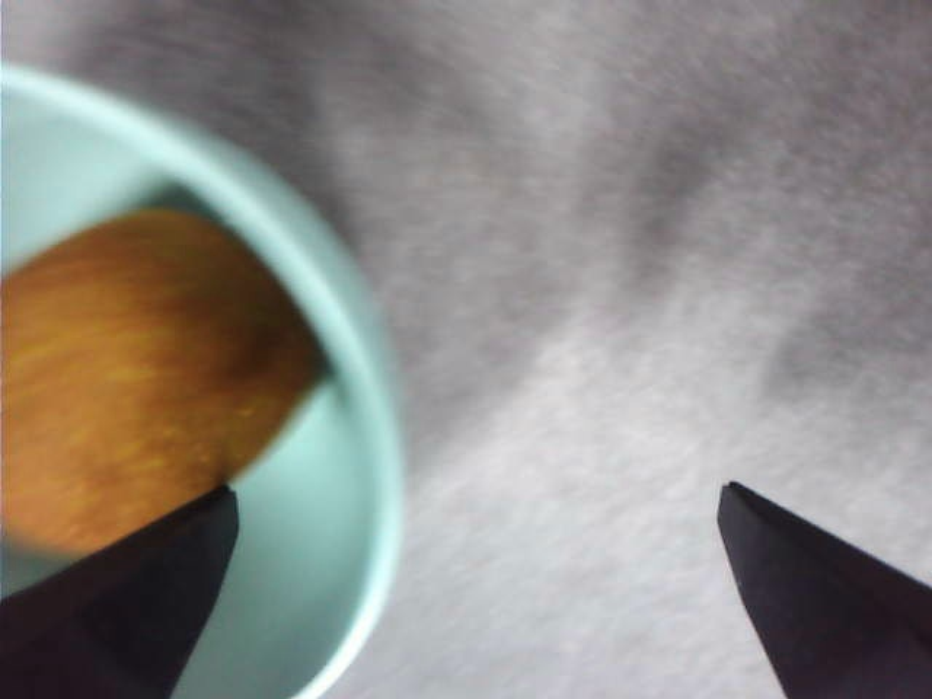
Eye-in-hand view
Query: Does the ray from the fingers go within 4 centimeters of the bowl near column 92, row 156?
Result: No
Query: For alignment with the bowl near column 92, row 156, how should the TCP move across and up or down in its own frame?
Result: Left by 8.2 centimeters, up by 6.0 centimeters
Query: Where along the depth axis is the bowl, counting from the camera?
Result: About 13.8 centimeters
